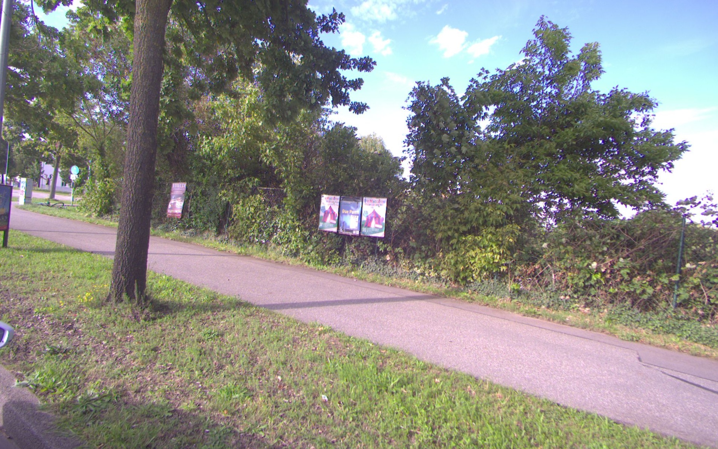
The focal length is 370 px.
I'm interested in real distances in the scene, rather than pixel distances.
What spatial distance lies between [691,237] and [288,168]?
8.53 meters

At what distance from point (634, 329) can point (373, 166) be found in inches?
245

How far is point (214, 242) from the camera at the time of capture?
1128cm

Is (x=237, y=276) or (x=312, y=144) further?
(x=312, y=144)

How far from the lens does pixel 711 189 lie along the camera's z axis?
650 cm

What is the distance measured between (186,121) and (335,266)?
4397 millimetres

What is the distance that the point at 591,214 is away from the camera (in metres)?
7.94

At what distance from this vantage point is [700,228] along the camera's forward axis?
234 inches

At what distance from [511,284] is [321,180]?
17.0ft

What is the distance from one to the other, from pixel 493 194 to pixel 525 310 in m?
2.17

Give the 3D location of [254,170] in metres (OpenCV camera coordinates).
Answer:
(-3.40, -1.98, 11.77)

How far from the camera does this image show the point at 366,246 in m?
8.54

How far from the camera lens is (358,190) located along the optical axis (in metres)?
9.26

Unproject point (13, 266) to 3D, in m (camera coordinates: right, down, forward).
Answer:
(-5.53, 0.49, 5.88)

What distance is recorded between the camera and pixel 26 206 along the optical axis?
1947 centimetres

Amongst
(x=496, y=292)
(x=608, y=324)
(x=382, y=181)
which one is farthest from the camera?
(x=382, y=181)

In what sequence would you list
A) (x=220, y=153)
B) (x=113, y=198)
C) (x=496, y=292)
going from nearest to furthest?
(x=496, y=292) < (x=220, y=153) < (x=113, y=198)

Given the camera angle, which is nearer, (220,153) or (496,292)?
(496,292)

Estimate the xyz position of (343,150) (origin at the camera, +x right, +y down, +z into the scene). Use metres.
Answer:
(-0.44, -2.04, 9.37)

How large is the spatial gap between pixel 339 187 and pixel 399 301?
4.43 meters

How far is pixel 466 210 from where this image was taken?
25.1ft

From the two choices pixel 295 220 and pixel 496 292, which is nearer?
pixel 496 292

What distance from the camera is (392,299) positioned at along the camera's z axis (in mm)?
6506
